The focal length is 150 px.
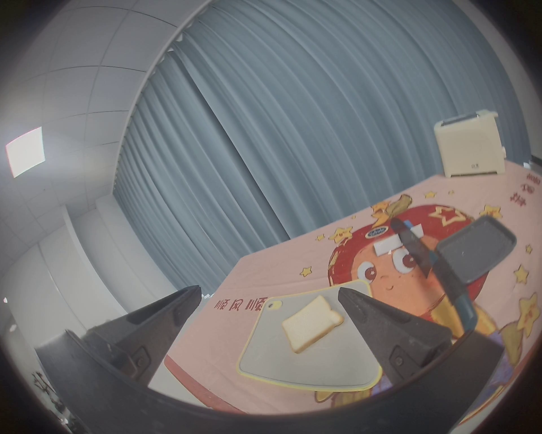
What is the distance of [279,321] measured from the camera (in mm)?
274

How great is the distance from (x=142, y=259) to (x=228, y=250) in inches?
97.05

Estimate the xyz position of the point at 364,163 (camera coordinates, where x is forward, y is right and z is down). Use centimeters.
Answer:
(80.6, 59.4, -34.1)

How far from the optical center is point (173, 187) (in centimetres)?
142.2

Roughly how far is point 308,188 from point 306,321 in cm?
91.7

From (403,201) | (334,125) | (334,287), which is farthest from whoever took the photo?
(334,125)

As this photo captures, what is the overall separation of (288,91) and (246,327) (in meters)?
1.189

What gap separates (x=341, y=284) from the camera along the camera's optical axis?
27.3cm

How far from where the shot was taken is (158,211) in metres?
1.704

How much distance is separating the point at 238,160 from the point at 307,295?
1026 millimetres

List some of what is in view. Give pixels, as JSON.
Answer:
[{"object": "toaster", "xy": [471, 144]}, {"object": "knife", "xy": [429, 257]}, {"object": "tray", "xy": [476, 249]}]

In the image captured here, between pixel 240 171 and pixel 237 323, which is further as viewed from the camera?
pixel 240 171

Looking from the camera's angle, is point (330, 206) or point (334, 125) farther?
point (330, 206)

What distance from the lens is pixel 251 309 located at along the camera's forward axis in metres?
0.357

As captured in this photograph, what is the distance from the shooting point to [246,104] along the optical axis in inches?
34.35

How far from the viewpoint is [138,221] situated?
2.102 meters

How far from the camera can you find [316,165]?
0.903 m

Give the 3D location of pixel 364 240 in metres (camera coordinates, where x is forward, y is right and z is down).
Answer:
(0.345, 0.245, 0.062)
